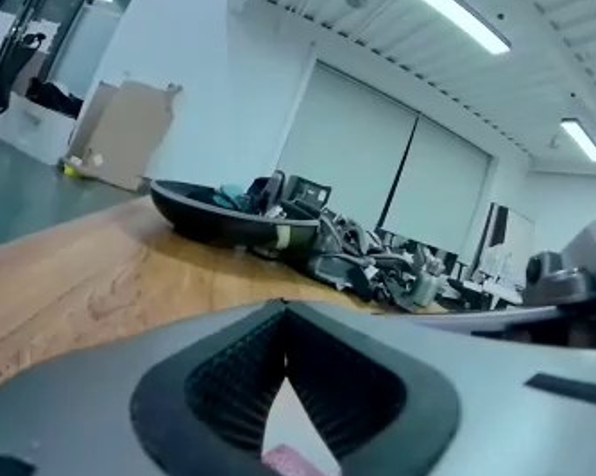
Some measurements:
the spot at (289,283)-the spot at (417,181) closer to camera	spot at (289,283)
lens-to-spot at (346,34) distance (feet)	9
estimated depth of the spot at (170,126) (feet)	9
camera depth of the spot at (185,81) (feet)	8
the spot at (81,68) depth estimate (feet)	8
straight-line distance the spot at (319,136) to the spot at (170,126) (feet)	6
the spot at (319,136) distance to camera (feet)	11
